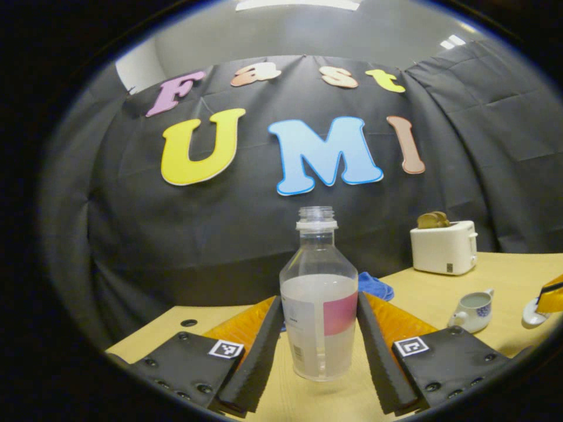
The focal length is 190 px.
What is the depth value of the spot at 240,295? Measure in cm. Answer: Somewhere near 55.6 cm.
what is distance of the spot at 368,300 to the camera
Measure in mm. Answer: The depth is 112 mm.
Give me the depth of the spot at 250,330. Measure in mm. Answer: Its depth is about 88 mm.
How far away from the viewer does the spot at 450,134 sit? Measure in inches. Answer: Depth: 25.9 in.
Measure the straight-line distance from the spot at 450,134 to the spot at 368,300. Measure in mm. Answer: It's about 1196 mm.
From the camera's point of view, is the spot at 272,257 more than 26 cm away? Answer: yes
